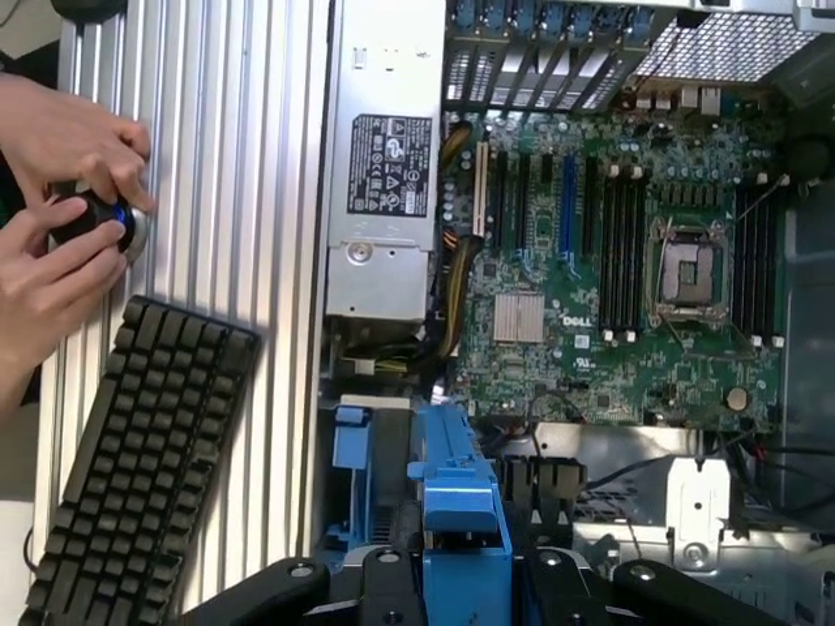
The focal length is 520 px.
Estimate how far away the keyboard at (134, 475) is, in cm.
47.7
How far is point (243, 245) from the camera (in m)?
0.496
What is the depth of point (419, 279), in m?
0.326
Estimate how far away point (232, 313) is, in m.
0.495
